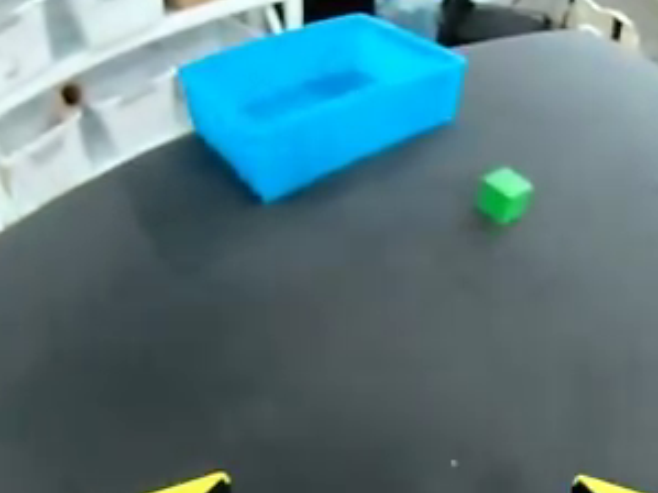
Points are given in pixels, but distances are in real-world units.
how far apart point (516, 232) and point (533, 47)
17.9 inches

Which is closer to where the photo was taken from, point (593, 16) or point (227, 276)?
point (227, 276)

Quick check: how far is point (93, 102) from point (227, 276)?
51.4 inches

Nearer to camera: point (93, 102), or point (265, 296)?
point (265, 296)

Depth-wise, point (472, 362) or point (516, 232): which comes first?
point (472, 362)

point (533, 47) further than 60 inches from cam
no

